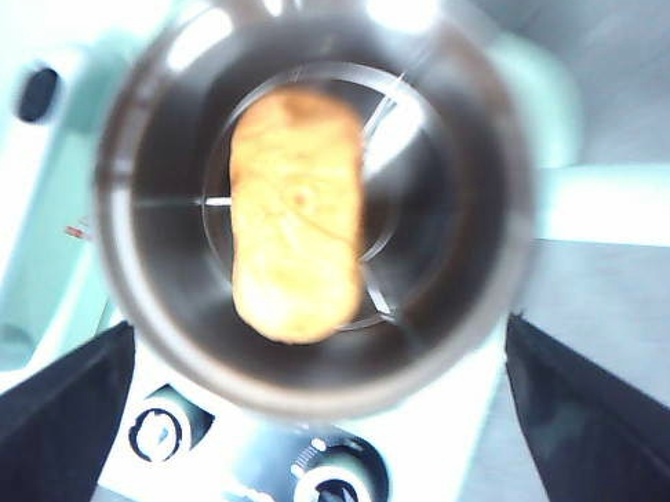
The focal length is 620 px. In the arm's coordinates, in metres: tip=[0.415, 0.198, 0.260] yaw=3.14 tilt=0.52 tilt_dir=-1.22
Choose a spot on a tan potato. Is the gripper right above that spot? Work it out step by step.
Tan potato: pixel (295, 162)
Where the gripper would land: (379, 305)
Gap right in the image ≈ -0.026 m
Gap up in the image ≈ 0.051 m
Image right, in the arm's axes = (cos(yaw), sin(yaw)) = (cos(3.14), sin(3.14)) = (-1.000, 0.002)
Image up, in the arm's axes = (-sin(yaw), cos(yaw)) = (-0.002, -1.000)
Move = gap right * image right + gap up * image up = -0.026 * (-1.000, 0.002) + 0.051 * (-0.002, -1.000) = (0.026, -0.051) m
New position = tip + move = (0.415, 0.198) + (0.026, -0.051) = (0.441, 0.147) m
Length of the move = sqrt(0.026^2 + (-0.051)^2) = 0.057 m
Lined up (within 0.02 m)? 0.057 >= 0.02, so no
